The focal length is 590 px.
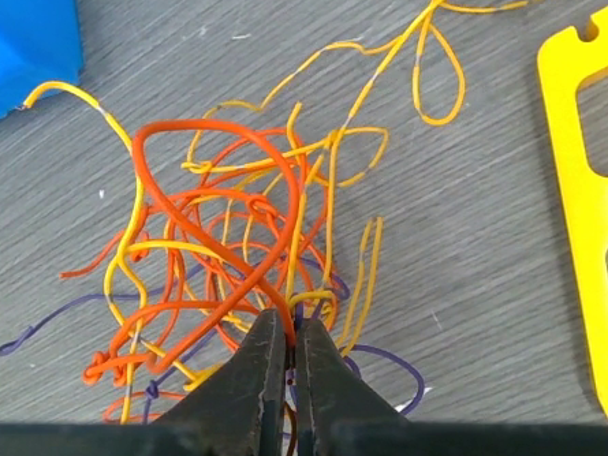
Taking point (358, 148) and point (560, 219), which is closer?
point (560, 219)

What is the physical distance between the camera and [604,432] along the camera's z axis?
34 millimetres

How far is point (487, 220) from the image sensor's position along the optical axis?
21.9 cm

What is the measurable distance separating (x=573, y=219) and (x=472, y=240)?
38mm

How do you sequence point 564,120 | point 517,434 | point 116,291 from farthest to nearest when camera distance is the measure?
point 116,291 > point 564,120 > point 517,434

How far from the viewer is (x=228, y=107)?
0.845 feet

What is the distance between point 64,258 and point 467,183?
188mm

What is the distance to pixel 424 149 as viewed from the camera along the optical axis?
0.751 feet

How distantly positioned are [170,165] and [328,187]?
7.7cm

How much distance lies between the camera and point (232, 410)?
8.4 centimetres

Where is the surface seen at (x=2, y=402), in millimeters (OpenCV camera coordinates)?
(-152, 88, 290)

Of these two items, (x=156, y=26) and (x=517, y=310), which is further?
(x=156, y=26)

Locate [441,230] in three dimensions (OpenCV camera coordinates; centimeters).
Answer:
(5.2, 0.1, 22.4)

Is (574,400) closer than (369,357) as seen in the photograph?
Yes

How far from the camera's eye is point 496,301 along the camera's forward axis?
0.709ft

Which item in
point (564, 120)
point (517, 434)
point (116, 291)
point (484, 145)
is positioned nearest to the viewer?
point (517, 434)

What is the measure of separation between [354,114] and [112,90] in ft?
0.385

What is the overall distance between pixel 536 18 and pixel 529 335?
115 mm

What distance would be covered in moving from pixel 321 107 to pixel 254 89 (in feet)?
0.103

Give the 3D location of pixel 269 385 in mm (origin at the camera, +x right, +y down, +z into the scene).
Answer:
(-6, 26, 96)

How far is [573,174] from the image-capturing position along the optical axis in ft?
0.641

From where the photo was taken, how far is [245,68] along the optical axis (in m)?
0.256

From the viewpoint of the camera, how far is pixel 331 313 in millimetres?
230
